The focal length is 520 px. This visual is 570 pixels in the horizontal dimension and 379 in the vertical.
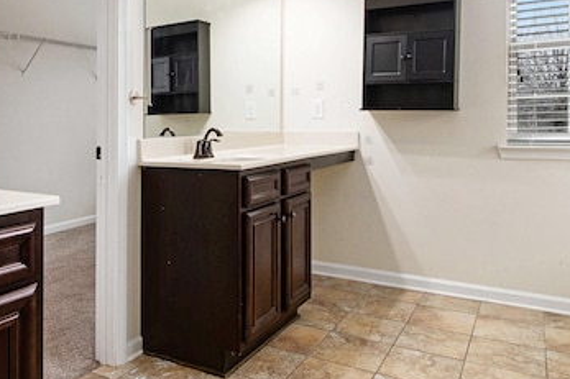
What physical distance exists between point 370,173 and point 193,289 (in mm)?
1759

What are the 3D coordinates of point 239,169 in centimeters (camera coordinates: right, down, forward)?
(-21, -9, 225)

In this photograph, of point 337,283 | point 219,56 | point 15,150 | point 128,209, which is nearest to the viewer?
point 128,209

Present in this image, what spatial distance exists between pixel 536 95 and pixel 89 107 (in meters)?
4.26

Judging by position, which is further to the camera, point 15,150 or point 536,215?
point 15,150

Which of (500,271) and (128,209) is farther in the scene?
(500,271)

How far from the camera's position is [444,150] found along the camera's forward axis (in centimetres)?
351

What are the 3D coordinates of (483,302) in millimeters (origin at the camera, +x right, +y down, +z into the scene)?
(1207, 688, 3508)

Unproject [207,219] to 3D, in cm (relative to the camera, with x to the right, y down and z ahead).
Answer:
(-35, 13, 233)

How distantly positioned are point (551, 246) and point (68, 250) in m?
3.62

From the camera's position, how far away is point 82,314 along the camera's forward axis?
9.76 feet

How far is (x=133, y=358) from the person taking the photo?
8.10ft

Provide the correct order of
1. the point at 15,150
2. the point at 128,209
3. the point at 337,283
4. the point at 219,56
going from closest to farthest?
the point at 128,209 → the point at 219,56 → the point at 337,283 → the point at 15,150

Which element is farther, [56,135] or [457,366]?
[56,135]

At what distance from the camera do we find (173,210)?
7.86ft

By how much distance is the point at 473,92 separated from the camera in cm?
340

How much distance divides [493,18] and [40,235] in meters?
2.97

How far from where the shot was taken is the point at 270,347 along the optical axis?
2670 mm

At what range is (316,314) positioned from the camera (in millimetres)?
3160

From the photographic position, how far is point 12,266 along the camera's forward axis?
1265mm

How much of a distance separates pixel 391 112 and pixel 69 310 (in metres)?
2.41

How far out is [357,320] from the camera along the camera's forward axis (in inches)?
122

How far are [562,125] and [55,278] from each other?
3440 mm
